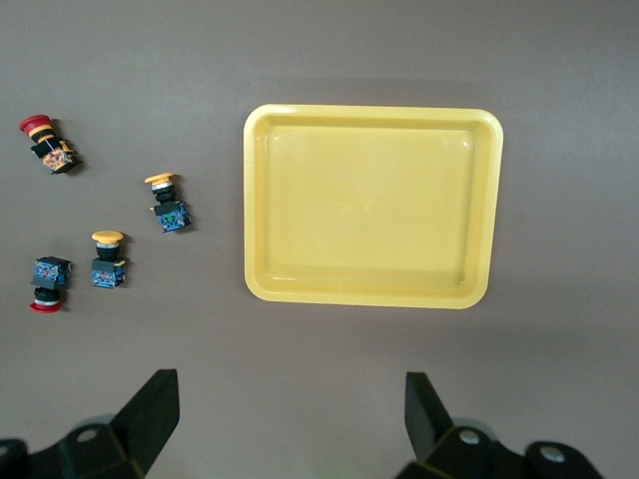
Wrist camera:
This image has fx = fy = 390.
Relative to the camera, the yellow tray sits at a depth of 0.53 m.
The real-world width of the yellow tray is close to 0.33 m.
